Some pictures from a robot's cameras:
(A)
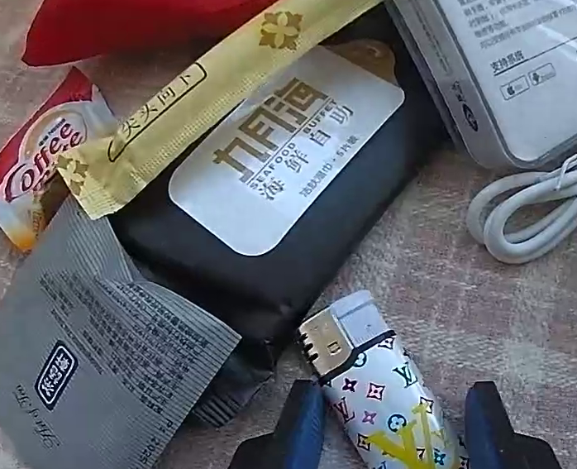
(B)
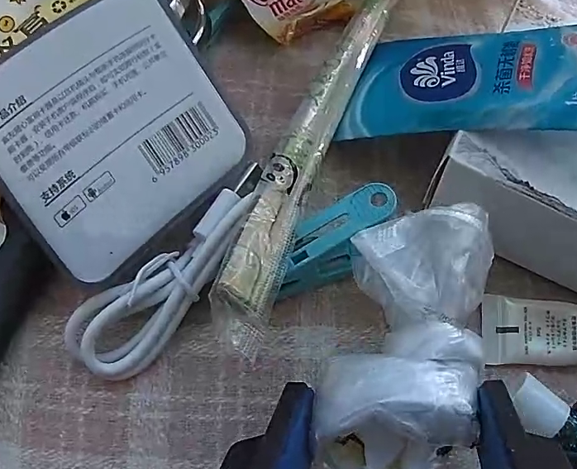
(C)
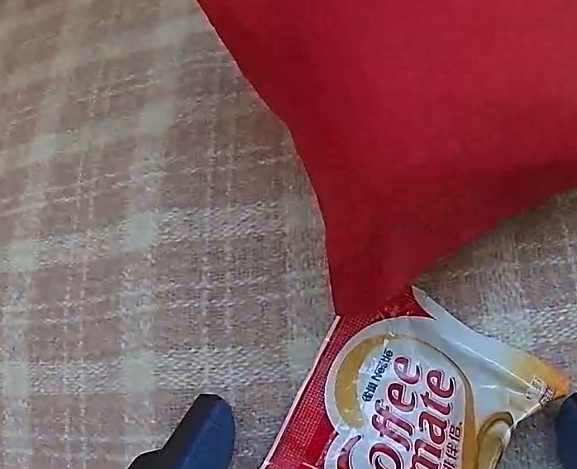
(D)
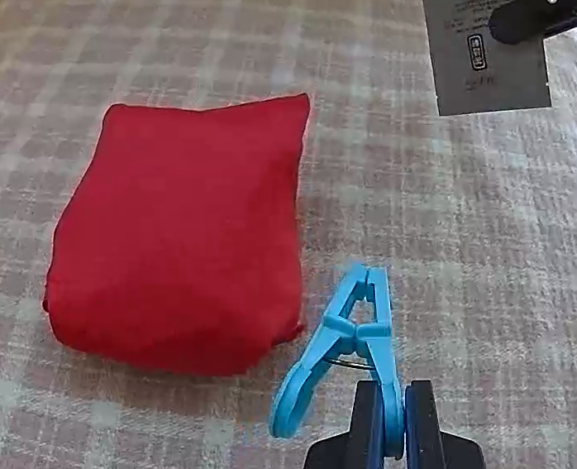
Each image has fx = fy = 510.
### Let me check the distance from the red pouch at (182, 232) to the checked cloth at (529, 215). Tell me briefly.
17.7 centimeters

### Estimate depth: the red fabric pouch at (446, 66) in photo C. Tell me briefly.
9.5 centimeters.

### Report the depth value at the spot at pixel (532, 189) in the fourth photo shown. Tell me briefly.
Around 25.7 centimeters.

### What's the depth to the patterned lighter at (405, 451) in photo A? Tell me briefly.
Estimated at 10.6 centimeters.

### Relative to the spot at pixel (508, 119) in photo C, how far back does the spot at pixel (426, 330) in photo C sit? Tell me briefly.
Roughly 2.3 centimeters farther from the camera.

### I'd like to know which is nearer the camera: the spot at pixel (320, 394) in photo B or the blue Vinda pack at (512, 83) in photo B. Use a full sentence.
The spot at pixel (320, 394) in photo B is in front.

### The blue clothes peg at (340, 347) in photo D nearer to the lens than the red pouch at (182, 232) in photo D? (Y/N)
Y

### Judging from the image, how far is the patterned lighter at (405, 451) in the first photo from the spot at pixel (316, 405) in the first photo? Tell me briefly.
Close to 2.3 centimeters.

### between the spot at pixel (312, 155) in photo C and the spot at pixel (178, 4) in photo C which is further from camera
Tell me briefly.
Farther: the spot at pixel (178, 4) in photo C

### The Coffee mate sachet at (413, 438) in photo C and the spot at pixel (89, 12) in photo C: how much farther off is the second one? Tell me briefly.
Roughly 8.5 centimeters.

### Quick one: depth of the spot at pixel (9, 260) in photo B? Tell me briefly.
Estimated at 13.7 centimeters.

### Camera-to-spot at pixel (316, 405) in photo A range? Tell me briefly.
I'd estimate 11.1 centimeters.

